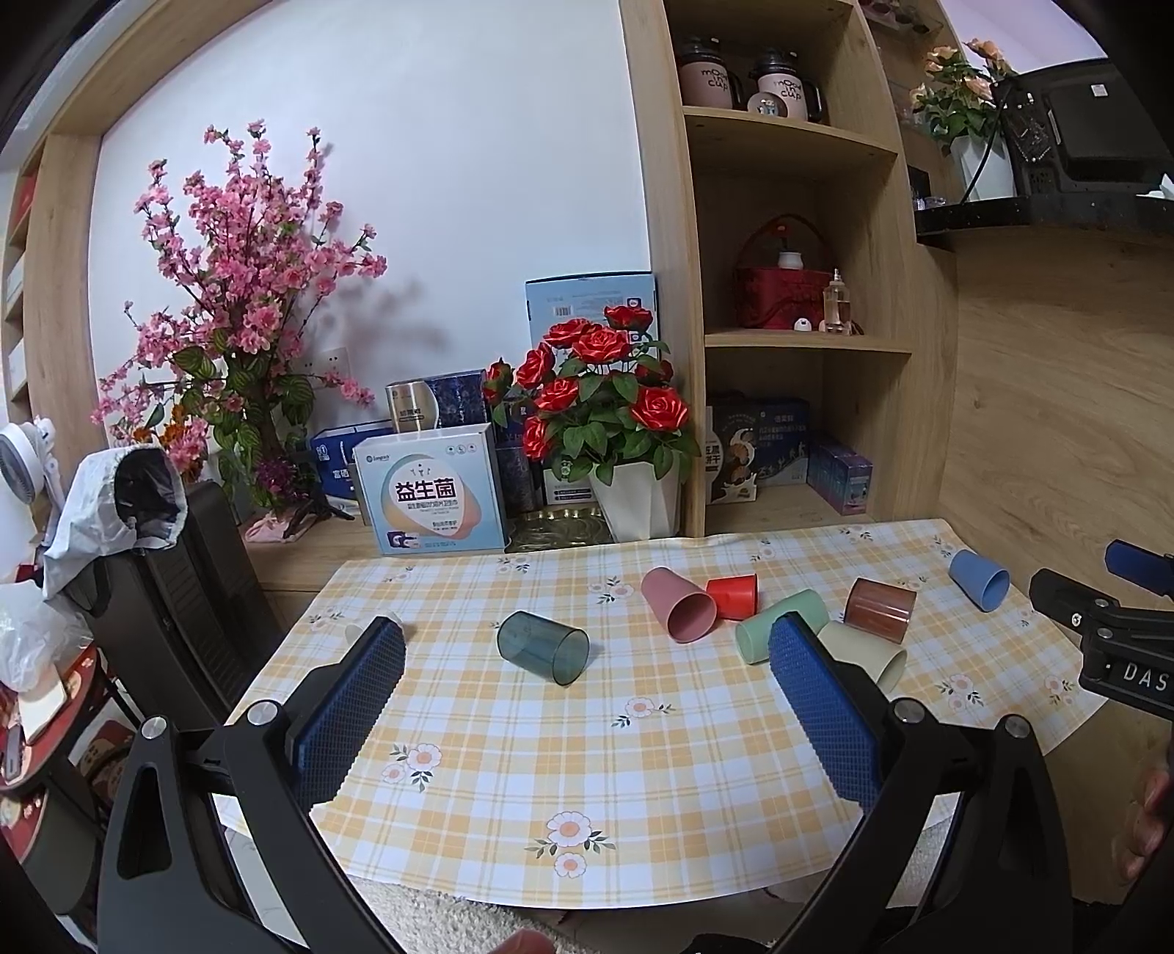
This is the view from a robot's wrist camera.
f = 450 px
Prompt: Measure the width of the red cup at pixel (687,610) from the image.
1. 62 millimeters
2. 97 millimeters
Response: 1.

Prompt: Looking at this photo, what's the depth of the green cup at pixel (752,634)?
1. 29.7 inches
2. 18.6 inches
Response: 2.

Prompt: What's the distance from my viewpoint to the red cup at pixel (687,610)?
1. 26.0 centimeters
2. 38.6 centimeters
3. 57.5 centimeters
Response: 3.

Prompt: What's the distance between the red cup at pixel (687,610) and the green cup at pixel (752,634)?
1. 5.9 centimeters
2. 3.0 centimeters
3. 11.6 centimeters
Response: 3.

